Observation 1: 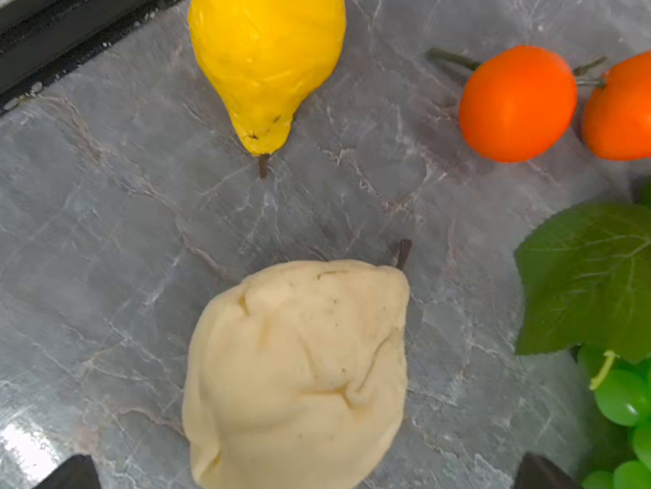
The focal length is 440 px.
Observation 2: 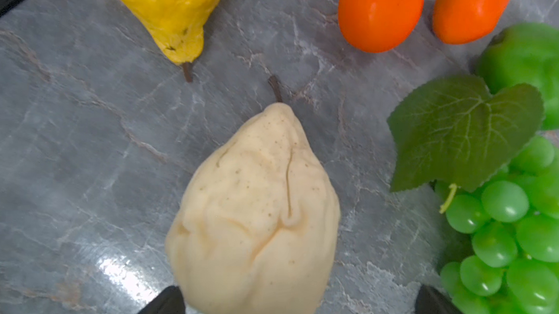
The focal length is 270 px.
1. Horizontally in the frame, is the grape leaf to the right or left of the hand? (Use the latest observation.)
Right
